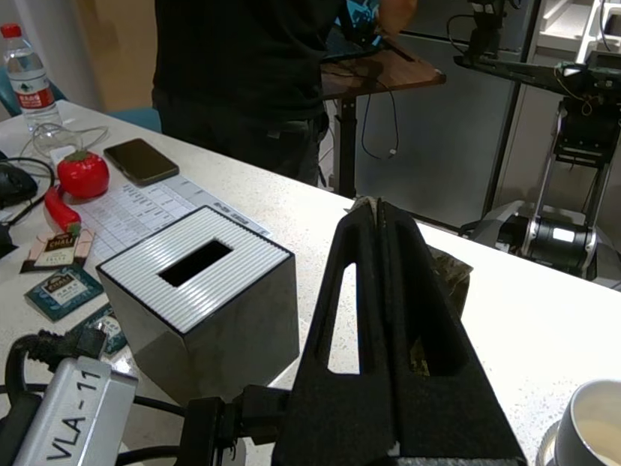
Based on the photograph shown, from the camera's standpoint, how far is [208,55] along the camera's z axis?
0.976 metres

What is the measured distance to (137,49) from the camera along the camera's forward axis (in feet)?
9.771

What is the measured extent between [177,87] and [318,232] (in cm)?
52.9

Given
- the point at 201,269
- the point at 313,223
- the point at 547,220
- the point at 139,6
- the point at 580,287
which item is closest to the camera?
the point at 201,269

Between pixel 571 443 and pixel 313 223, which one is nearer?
pixel 571 443

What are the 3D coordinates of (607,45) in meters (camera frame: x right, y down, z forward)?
(0.751, -0.475, 1.179)

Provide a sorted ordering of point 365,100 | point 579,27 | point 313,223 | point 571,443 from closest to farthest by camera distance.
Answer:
point 571,443 < point 313,223 < point 579,27 < point 365,100

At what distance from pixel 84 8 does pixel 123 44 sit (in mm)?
414

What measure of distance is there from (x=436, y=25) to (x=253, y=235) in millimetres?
1356

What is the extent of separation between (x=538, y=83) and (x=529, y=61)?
30.0cm

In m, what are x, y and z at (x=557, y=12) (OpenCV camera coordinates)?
(0.828, -0.741, 1.578)

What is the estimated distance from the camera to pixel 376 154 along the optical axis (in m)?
1.991

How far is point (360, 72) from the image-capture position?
4.620ft

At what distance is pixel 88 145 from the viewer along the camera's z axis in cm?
102.1

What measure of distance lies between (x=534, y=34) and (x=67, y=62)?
2137mm

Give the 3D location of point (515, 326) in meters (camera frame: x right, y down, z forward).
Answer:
(0.248, 0.115, 0.569)

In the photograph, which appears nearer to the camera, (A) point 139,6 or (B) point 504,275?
(B) point 504,275

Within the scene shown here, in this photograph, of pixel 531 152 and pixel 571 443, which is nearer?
pixel 571 443

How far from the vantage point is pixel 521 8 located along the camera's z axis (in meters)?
1.456

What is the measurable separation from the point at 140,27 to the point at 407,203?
78.48 inches

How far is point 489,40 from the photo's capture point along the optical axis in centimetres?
131.0

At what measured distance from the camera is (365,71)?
1415 mm

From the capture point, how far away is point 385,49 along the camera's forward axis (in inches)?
60.94
